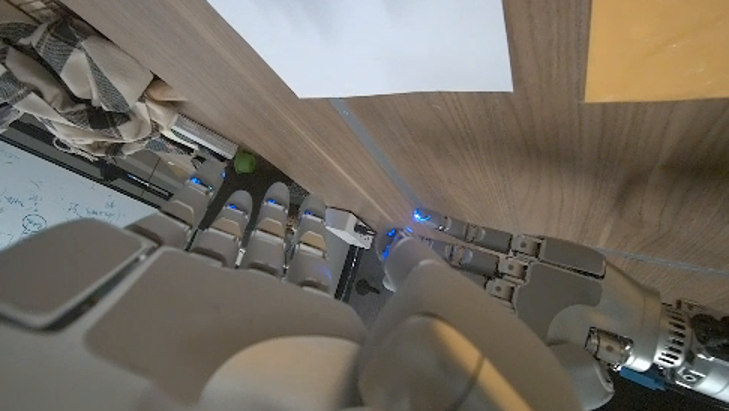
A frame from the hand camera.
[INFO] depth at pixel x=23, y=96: 44.8 cm
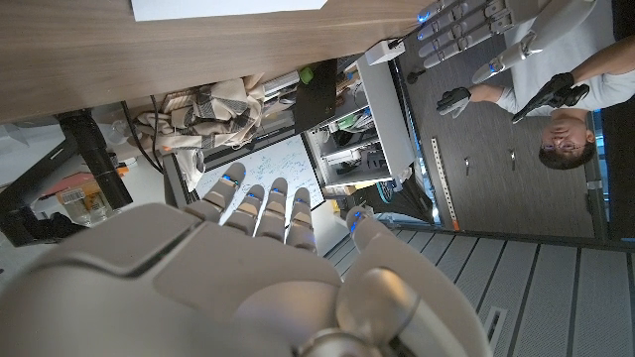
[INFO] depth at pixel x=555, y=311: 136.3 cm
